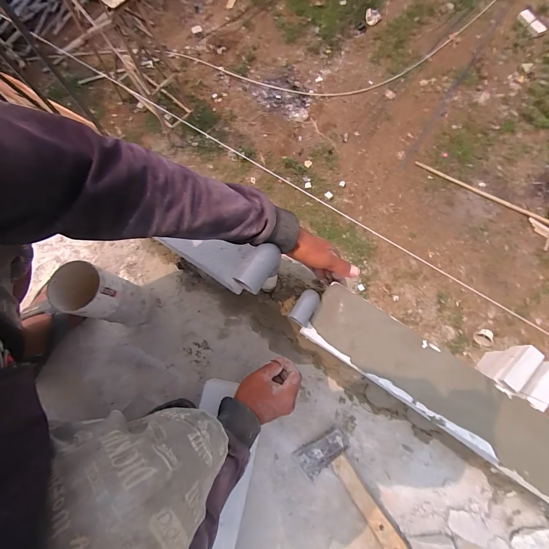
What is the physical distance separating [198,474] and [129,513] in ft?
0.151

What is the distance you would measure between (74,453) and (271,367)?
11.49 inches

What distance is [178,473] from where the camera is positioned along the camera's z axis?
0.203 metres

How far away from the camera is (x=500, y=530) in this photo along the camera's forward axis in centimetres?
49.6

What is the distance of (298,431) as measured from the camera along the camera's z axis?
1.772 feet

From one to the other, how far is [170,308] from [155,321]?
38mm

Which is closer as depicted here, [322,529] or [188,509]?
[188,509]

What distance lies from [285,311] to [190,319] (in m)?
0.198

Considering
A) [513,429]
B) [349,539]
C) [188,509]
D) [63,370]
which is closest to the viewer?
[188,509]

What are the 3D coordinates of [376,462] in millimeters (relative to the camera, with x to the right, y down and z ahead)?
(180, 334, 525)

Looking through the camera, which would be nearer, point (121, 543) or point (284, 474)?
point (121, 543)

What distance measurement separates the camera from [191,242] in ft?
1.621

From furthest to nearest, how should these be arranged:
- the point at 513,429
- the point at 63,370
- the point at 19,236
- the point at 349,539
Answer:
the point at 63,370, the point at 349,539, the point at 513,429, the point at 19,236

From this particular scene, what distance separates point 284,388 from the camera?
43.7cm

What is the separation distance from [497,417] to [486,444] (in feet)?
0.135

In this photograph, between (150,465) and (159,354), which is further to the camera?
(159,354)

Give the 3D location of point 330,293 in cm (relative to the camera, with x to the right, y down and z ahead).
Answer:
(9.0, 3.0, 46.9)

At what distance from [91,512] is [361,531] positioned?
51.2 centimetres

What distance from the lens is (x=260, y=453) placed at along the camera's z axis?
0.531 metres

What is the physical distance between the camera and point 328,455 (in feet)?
1.671

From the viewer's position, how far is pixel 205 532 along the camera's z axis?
12.82 inches

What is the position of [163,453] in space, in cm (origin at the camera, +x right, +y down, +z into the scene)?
(-7.8, 12.5, 20.6)

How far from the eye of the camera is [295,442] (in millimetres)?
537
